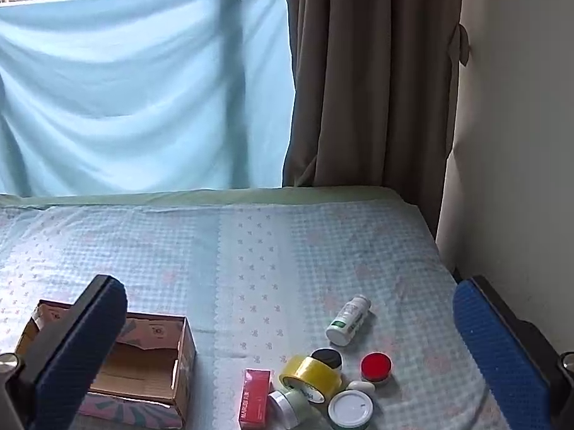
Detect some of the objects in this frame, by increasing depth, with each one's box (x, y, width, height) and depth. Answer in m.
1. yellow tape roll: [280, 355, 63, 49], 0.532 m
2. red round lid: [360, 352, 32, 31], 0.590 m
3. open cardboard box: [16, 301, 180, 128], 0.597 m
4. black round lid: [311, 348, 32, 22], 0.606 m
5. white plastic bottle: [325, 294, 46, 53], 0.660 m

